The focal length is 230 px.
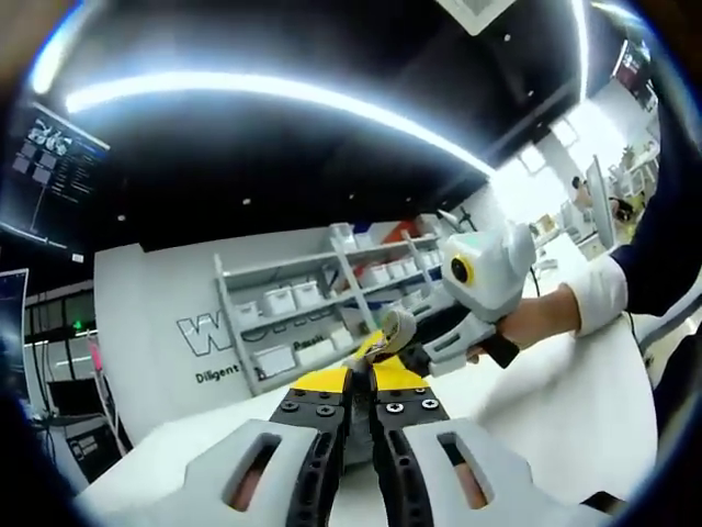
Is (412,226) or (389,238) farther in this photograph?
(412,226)

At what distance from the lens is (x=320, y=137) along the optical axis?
235.3 cm

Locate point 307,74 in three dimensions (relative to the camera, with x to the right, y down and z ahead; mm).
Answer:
(-450, -1776, 1634)

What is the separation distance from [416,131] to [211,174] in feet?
7.945

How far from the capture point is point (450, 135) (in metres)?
3.222

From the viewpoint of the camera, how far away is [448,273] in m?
0.211

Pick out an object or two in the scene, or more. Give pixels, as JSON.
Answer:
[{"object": "towel", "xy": [397, 327]}, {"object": "white table", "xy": [548, 417]}]

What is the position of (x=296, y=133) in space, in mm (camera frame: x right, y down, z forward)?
(-621, -1364, 2145)

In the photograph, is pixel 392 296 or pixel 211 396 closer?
pixel 211 396

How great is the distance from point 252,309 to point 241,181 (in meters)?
1.436

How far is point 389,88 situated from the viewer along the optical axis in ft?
6.885

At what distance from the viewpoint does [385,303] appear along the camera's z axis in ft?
12.797

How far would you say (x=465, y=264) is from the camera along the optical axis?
0.172 m

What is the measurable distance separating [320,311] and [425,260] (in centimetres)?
208.9

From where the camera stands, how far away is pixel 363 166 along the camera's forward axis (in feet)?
10.233

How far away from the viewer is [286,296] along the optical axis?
228.1 cm

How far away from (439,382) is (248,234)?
130.48 inches
